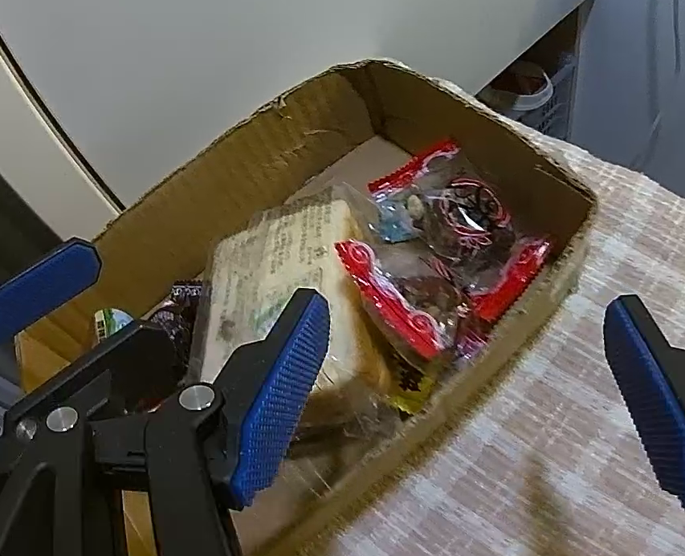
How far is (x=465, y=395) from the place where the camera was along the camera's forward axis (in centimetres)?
19.3

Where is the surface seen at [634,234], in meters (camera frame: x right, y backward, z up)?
(0.151, -0.227, 0.018)

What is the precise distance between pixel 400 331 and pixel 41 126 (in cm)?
21.1

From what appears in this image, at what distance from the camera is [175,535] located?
0.196ft

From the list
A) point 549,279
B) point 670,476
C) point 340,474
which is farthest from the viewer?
point 340,474

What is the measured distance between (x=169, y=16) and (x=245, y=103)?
3.37 inches

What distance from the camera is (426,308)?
0.175m

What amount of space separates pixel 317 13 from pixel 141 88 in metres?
0.130

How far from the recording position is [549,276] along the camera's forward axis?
166 mm

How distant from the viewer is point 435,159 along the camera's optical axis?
242 millimetres

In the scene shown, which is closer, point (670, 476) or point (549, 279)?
point (670, 476)

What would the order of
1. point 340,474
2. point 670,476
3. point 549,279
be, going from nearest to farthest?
point 670,476 → point 549,279 → point 340,474

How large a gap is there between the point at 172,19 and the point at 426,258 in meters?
0.192

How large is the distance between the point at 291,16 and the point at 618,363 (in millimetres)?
285

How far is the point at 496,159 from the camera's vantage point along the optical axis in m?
0.224

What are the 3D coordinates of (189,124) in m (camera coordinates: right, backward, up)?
(-0.099, -0.291, 0.090)

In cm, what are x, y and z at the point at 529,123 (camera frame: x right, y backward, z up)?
(27.4, -67.0, 22.5)

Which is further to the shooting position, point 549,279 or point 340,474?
point 340,474

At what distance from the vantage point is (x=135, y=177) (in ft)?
0.942

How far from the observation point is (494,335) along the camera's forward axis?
16.2 centimetres

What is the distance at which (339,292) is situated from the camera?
19.2 centimetres

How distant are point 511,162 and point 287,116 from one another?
128 millimetres

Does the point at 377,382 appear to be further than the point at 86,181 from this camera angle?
No
